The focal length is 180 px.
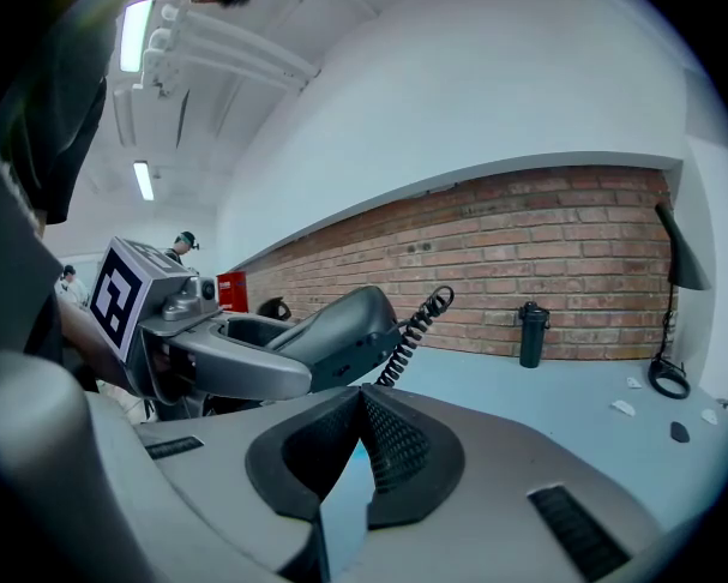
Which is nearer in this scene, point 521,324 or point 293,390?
point 293,390

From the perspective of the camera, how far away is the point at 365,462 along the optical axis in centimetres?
24.7

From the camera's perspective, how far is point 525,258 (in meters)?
0.498

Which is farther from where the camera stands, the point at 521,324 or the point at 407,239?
the point at 407,239

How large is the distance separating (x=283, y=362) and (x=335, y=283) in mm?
1028

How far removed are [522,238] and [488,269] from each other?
0.542 feet

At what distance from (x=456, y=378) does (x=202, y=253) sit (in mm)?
4826

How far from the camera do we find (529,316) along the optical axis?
0.439 metres

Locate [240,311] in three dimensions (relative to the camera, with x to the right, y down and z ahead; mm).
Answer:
(-1324, 209, 1716)

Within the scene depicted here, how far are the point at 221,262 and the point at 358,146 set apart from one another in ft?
11.626

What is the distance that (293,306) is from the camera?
4.876ft

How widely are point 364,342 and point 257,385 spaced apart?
0.075m

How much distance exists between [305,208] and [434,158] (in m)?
0.793

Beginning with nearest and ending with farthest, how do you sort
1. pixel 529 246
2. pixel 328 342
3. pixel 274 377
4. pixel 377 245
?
pixel 274 377 < pixel 328 342 < pixel 529 246 < pixel 377 245

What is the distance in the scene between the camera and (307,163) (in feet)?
3.277

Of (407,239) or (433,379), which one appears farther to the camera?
(407,239)

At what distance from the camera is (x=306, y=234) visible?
120.3 centimetres

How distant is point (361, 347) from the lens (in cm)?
12.6

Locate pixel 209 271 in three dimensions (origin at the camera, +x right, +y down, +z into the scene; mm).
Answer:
(-3406, -448, 3268)

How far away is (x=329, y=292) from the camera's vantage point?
3.805 ft

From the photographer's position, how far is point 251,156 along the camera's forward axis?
68.80 inches

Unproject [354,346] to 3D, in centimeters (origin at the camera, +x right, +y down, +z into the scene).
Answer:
(-0.7, 3.8, 12.3)

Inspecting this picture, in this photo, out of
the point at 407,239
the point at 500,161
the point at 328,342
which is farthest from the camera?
the point at 407,239
